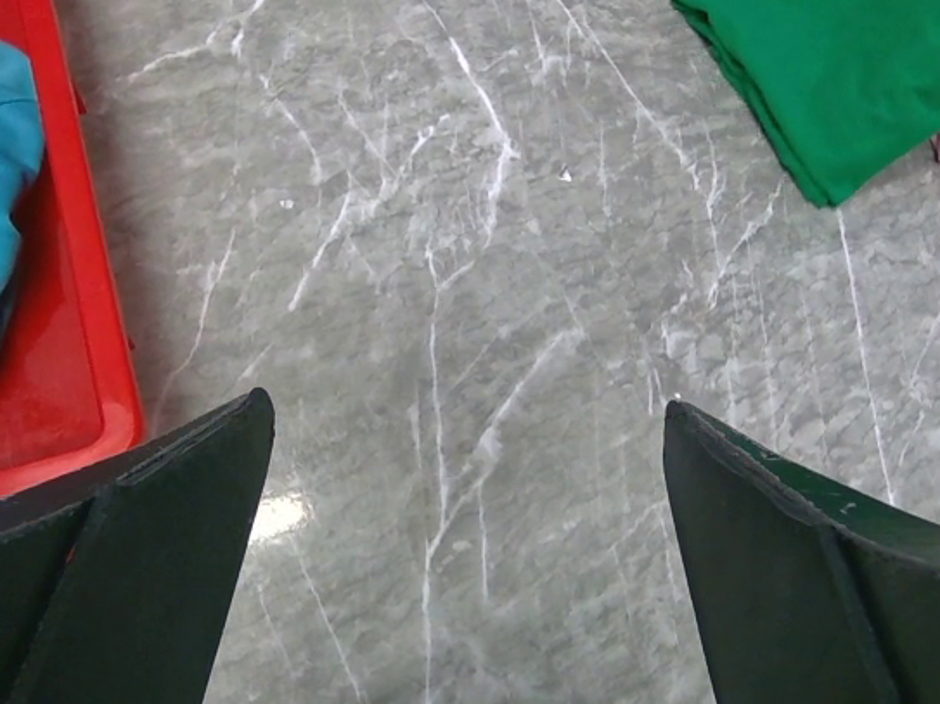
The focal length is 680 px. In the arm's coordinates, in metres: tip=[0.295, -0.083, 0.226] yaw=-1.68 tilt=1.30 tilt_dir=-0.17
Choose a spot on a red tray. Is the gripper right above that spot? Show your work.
Red tray: at (54, 407)
Where the gripper would land: (385, 533)
Offset right in the image ~ -0.163 m
Offset up in the image ~ 0.050 m
Image right, in the arm's axes = (cos(yaw), sin(yaw)) = (cos(-1.68), sin(-1.68)) = (-0.109, -0.994)
Image up, in the arm's axes = (-sin(yaw), cos(yaw)) = (0.994, -0.109)
Move = offset right * image right + offset up * image up = -0.163 * (-0.109, -0.994) + 0.050 * (0.994, -0.109) = (0.067, 0.157) m
Goal = tip + move = (0.295, -0.083) + (0.067, 0.157) = (0.362, 0.074) m
Distance to move = sqrt(0.067**2 + 0.157**2) = 0.171 m
Lined up (within 0.02 m)? 0.171 >= 0.02, so no
